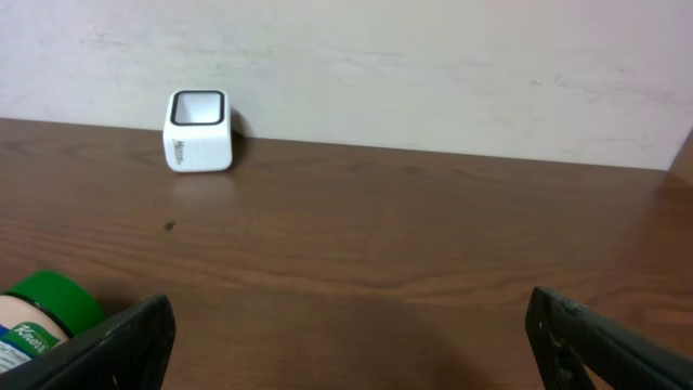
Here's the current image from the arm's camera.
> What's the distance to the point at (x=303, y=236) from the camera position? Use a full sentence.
The z-distance from the camera to the point at (x=303, y=236) is 38.7 cm.
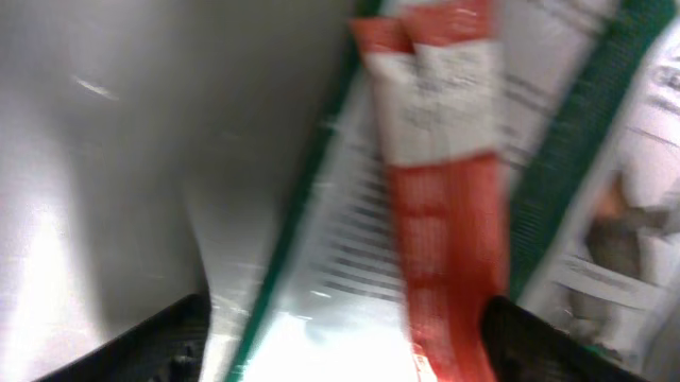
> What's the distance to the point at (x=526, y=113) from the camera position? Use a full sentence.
The z-distance from the camera to the point at (x=526, y=113) is 8.8 cm.
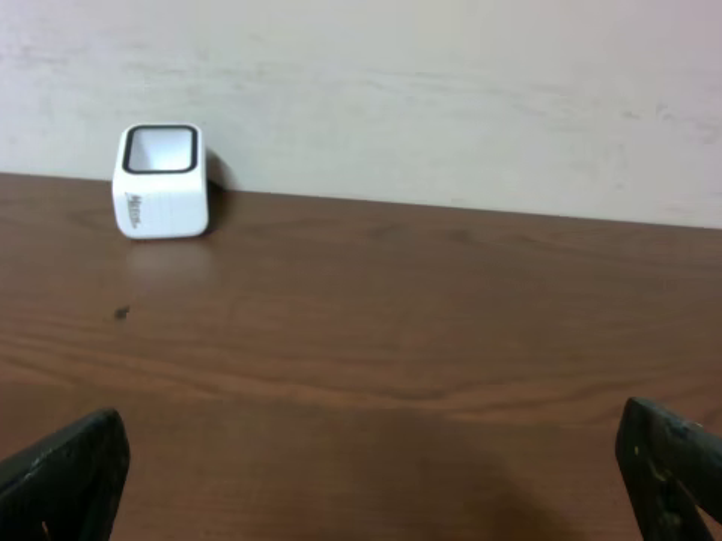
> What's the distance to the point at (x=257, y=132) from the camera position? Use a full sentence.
The z-distance from the camera to the point at (x=257, y=132) is 57.0 cm.
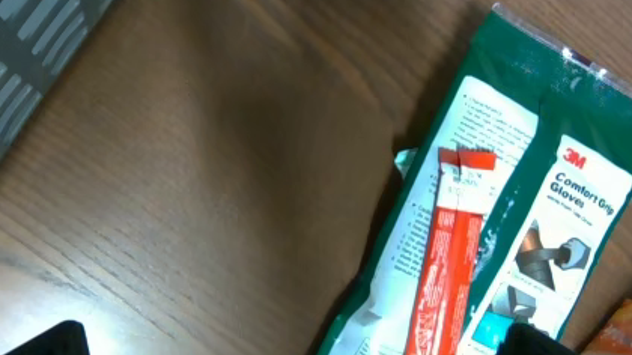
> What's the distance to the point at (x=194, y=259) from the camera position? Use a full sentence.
The z-distance from the camera to the point at (x=194, y=259) is 27.2 cm.
